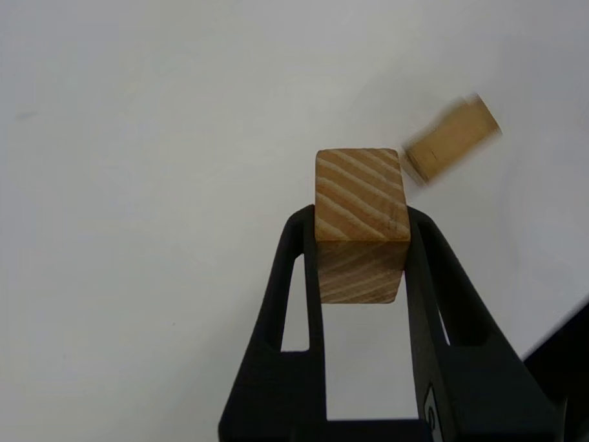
How much does the thicker tan block at (361, 214) measure along its longest side? Use centimeters. A rough figure will do. Format: JSON
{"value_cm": 5}

Determine whether the thicker tan block at (361, 214) is wider than 1 cm. Format: JSON
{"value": true}

